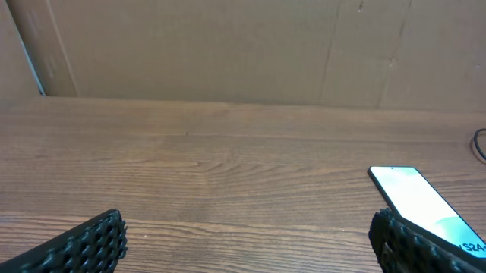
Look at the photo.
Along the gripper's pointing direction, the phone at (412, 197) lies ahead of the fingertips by 18.8cm.
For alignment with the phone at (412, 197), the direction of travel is right.
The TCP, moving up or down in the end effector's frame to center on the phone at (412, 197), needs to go 14.4cm down.
